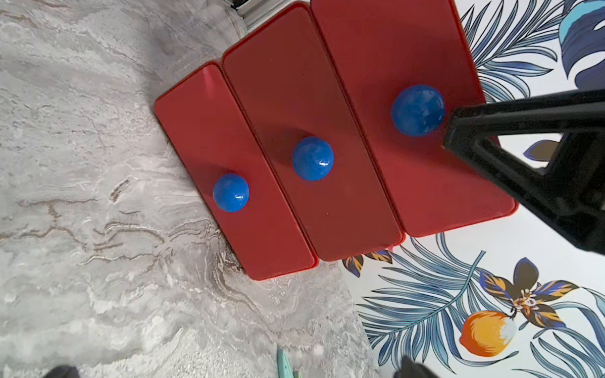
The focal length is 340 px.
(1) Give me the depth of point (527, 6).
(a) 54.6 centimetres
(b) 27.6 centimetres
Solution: a
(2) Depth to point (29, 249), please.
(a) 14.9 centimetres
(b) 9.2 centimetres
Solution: a
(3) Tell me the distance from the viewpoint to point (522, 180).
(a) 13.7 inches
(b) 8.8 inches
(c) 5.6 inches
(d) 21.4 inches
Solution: b
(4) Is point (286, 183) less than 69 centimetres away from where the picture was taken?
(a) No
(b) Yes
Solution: b
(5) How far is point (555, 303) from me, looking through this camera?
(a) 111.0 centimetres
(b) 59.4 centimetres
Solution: b
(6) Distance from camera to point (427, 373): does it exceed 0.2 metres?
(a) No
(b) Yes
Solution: a
